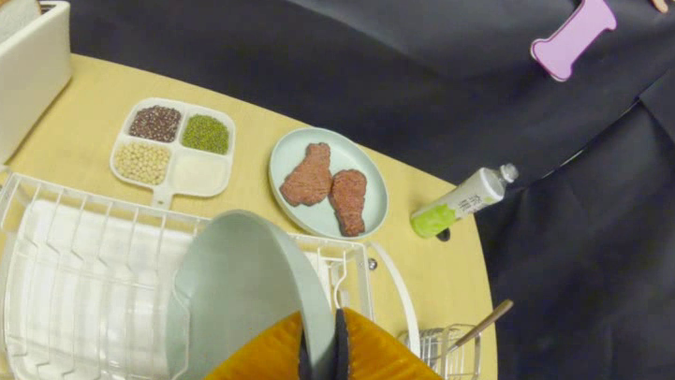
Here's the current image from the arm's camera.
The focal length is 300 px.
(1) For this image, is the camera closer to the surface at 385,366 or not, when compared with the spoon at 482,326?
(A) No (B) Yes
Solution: (B) Yes
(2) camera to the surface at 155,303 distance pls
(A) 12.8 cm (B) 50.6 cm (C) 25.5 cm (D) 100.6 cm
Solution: (C) 25.5 cm
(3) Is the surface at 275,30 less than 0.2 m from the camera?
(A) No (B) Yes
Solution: (A) No
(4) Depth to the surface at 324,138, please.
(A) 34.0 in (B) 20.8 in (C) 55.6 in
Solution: (B) 20.8 in
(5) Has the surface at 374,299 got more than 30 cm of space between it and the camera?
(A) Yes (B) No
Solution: (A) Yes
